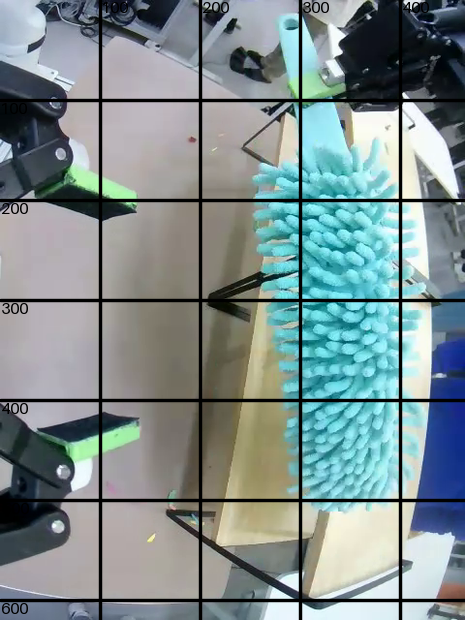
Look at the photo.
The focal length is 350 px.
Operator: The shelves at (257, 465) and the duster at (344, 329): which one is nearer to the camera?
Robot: duster
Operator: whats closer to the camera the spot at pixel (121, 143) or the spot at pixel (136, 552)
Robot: spot at pixel (136, 552)
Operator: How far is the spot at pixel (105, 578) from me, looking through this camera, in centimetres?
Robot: 44.3
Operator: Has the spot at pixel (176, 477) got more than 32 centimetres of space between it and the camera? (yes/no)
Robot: Yes
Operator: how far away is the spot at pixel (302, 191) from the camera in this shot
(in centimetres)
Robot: 21.4
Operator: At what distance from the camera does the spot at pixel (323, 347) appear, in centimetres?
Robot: 21.6
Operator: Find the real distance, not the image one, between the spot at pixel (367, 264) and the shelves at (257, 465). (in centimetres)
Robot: 36.3
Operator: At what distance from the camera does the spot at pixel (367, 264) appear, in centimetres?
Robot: 20.6
